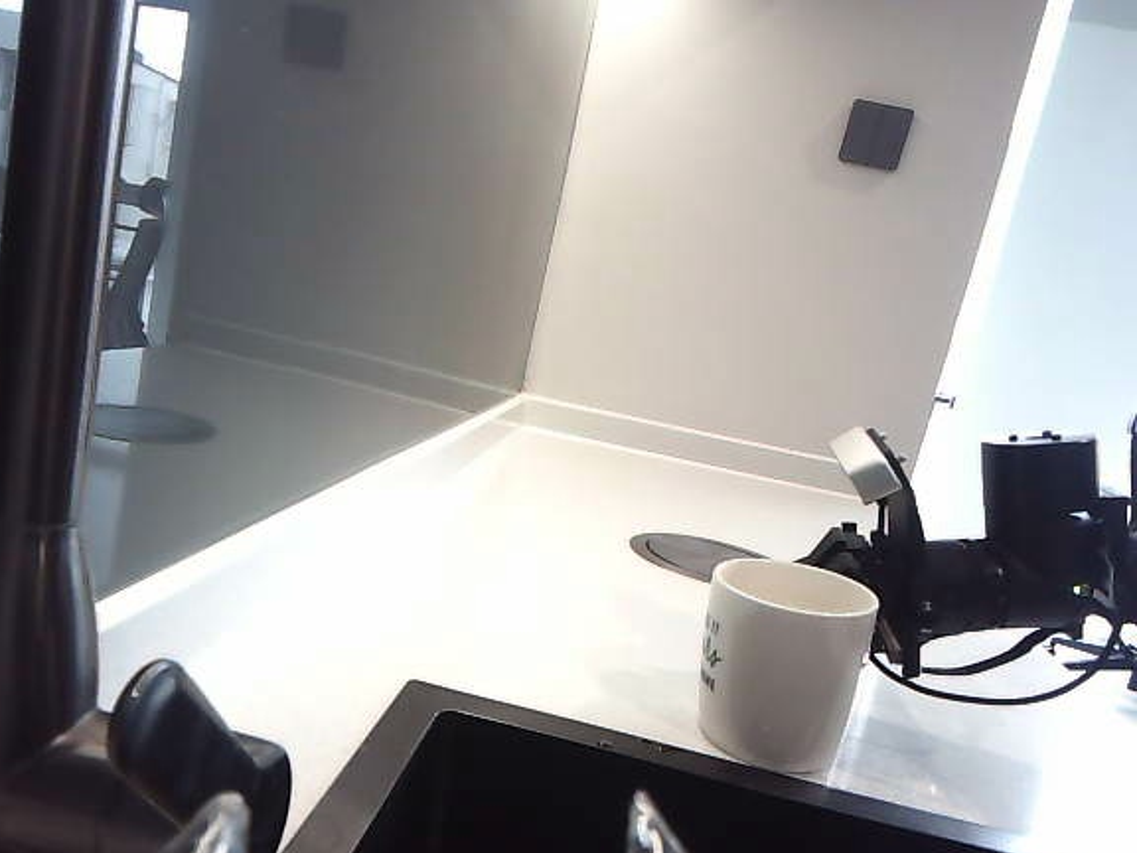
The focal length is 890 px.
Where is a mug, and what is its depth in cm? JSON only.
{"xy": [788, 632], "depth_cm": 46.3}
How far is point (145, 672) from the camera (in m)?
0.167
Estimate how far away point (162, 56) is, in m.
0.387
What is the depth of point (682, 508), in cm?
108.9
